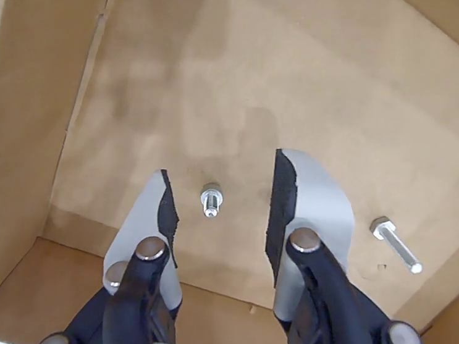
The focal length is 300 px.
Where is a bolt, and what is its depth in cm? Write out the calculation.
Position in the image: (381, 226)
Opposite edges: (374, 220), (422, 268)
Size in pixels = √((422 - 374)² + (268 - 220)²) = 68 px
True size ≈ 4.0 cm
Distance from the camera = focal length × true size / size in pixels = 300 × 4.0 / 68 = 17.6 cm
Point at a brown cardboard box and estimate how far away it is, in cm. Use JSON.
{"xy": [408, 25], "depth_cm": 14.1}
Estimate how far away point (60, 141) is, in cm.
14.4
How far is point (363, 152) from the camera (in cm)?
16.9
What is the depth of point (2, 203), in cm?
11.4
